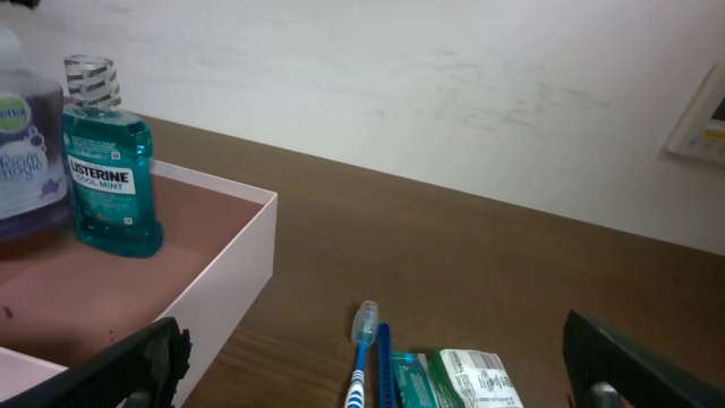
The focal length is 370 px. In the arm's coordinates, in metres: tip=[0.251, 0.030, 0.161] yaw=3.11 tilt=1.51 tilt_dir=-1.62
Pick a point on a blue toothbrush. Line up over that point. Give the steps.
Blue toothbrush: pixel (366, 316)
Spot straight below the gripper: below the picture
Error right in the picture ≈ 0.033 m
Error up in the picture ≈ 0.161 m
Picture right, in the arm's axes = (cos(yaw), sin(yaw)) = (cos(3.11), sin(3.11)) = (-1.000, 0.032)
Picture up, in the arm's axes = (-sin(yaw), cos(yaw)) = (-0.032, -1.000)
Move = error right × picture right + error up × picture up = 0.033 × (-1.000, 0.032) + 0.161 × (-0.032, -1.000) = (-0.038, -0.160) m
Goal = tip + move = (0.251, 0.030) + (-0.038, -0.160) = (0.213, -0.130) m
Length of the move = √((-0.038)² + (-0.160)²) = 0.164 m
Lined up before the move (within 0.02 m)? 0.164 ≥ 0.02, so no
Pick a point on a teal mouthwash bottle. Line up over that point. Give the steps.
Teal mouthwash bottle: pixel (107, 134)
Spot straight below the gripper: below the picture
Error right in the picture ≈ -0.192 m
Error up in the picture ≈ 0.209 m
Picture right, in the arm's axes = (cos(yaw), sin(yaw)) = (cos(3.11), sin(3.11)) = (-1.000, 0.032)
Picture up, in the arm's axes = (-sin(yaw), cos(yaw)) = (-0.032, -1.000)
Move = error right × picture right + error up × picture up = -0.192 × (-1.000, 0.032) + 0.209 × (-0.032, -1.000) = (0.185, -0.215) m
Goal = tip + move = (0.251, 0.030) + (0.185, -0.215) = (0.436, -0.185) m
Length of the move = √(0.185² + (-0.215)²) = 0.284 m
Lined up before the move (within 0.02 m)? 0.284 ≥ 0.02, so no
